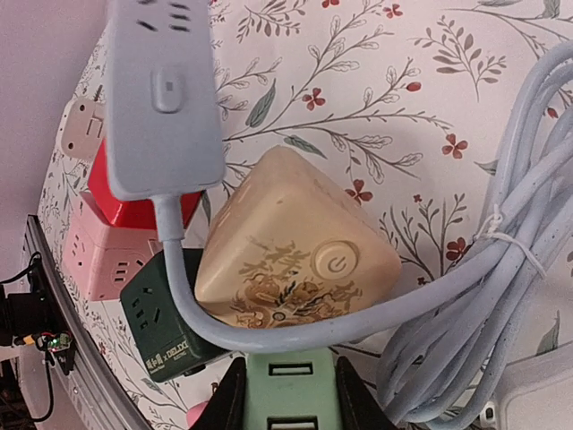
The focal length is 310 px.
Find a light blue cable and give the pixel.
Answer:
[483, 296]

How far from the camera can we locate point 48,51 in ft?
1.105

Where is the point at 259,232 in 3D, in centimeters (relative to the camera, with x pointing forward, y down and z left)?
(8.6, 0.5, 0.8)

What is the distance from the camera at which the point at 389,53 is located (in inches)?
5.86

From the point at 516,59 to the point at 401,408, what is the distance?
0.169 meters

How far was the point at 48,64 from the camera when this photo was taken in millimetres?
348

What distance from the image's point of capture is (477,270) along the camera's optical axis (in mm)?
80

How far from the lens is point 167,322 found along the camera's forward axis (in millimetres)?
129

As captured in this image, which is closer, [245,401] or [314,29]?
[245,401]

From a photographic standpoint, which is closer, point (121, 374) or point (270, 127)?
point (270, 127)

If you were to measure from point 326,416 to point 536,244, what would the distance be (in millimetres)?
86

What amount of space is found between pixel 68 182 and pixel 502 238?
1.463 ft

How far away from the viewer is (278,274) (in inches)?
3.61

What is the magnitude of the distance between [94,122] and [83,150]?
29 millimetres

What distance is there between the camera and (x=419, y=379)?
86 mm

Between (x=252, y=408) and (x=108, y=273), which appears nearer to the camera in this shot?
(x=252, y=408)

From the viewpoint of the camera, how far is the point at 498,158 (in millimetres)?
119

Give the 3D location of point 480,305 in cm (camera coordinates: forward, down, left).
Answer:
(8.1, 2.9, -6.1)

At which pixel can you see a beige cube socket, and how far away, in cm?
[296, 242], 8.8 cm
